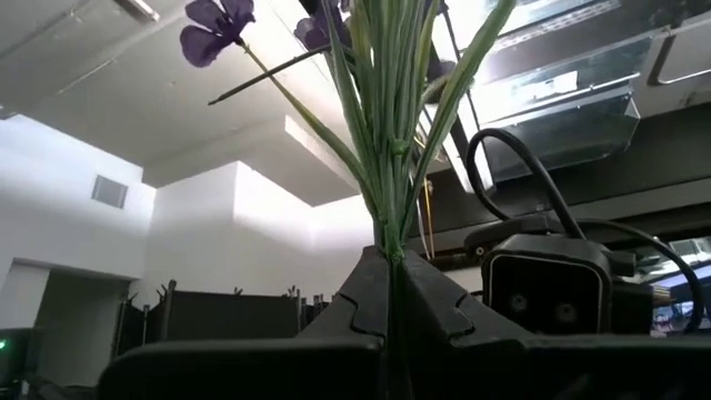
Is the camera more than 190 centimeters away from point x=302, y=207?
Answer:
yep
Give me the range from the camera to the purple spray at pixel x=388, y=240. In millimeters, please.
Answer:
105 millimeters
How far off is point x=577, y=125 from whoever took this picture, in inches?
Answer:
100.4 inches
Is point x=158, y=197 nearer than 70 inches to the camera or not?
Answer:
nope
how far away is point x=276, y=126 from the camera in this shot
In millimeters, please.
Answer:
2936 millimeters
